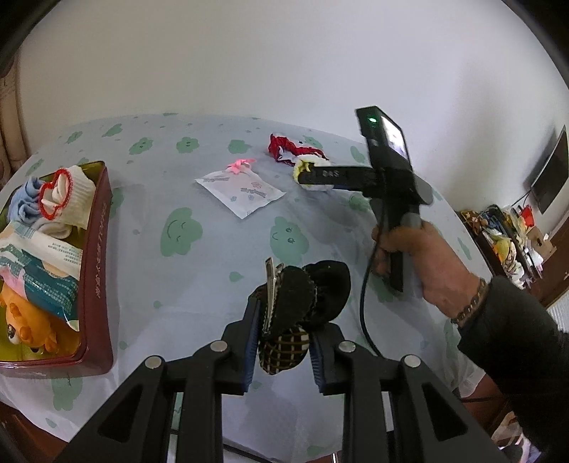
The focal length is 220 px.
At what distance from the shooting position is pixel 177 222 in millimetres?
228

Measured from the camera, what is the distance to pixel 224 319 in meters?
0.177

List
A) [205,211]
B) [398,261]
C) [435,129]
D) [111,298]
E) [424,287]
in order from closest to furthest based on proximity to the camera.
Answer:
[111,298]
[424,287]
[398,261]
[205,211]
[435,129]

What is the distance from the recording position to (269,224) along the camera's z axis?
261mm

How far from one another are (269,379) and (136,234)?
19.8cm

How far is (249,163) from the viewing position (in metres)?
0.330

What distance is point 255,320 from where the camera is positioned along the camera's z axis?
0.299 ft

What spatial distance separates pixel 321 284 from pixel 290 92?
0.500 metres

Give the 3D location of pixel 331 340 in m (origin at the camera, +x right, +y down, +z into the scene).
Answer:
(0.021, 0.039, 0.081)

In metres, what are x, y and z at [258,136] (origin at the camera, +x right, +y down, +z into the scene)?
(-0.046, -0.225, 0.416)

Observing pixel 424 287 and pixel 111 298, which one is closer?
pixel 111 298

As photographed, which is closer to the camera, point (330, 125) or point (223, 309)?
point (223, 309)

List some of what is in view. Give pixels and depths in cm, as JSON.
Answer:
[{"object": "black plush hair bow", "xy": [306, 296], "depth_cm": 9.3}, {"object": "red tin", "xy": [99, 249], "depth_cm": 15.7}, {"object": "pink bow", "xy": [240, 166], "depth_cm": 31.0}]

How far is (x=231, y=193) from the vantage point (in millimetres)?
263

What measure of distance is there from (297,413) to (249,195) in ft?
0.793

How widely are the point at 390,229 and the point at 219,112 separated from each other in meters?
0.460

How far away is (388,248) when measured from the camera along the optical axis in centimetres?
22.3

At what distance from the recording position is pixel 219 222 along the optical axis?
244 mm
